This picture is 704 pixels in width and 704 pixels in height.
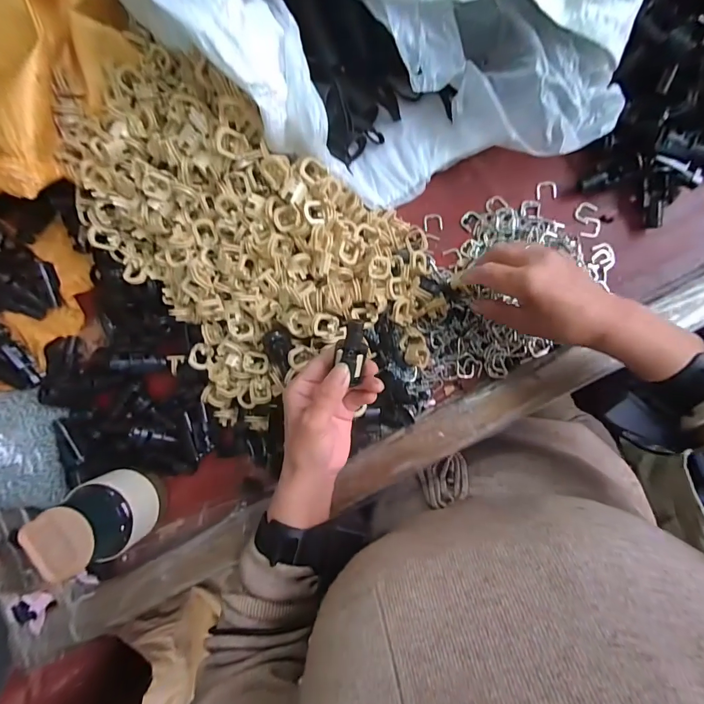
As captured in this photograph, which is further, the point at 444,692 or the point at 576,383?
the point at 576,383

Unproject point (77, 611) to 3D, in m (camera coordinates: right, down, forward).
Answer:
(-0.309, 0.292, 0.419)

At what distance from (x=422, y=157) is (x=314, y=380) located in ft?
0.859

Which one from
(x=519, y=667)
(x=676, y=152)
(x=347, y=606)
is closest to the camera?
(x=519, y=667)

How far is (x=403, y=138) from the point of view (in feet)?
1.299

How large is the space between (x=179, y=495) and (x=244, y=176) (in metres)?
0.350

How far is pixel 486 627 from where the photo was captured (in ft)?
0.623

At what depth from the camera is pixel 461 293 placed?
0.381 metres

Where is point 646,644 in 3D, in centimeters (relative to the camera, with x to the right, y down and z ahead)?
(13.1, 13.1, 16.6)

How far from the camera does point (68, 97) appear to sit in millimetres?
361

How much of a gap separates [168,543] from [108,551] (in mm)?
79

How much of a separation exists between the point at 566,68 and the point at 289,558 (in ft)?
1.515

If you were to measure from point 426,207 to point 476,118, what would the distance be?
9.1cm

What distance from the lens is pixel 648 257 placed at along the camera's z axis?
14.60 inches

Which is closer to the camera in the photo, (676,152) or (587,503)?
(587,503)

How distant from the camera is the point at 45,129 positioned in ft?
1.078

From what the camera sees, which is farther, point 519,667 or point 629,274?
point 629,274

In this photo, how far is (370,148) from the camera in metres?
0.404

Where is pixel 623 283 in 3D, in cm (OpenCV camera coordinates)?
(27.3, -6.9, 37.3)

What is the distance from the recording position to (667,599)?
0.181 metres

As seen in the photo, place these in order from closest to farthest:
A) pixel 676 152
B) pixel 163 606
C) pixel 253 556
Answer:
pixel 253 556 < pixel 676 152 < pixel 163 606

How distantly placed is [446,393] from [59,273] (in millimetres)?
463

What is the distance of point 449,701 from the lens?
172 millimetres
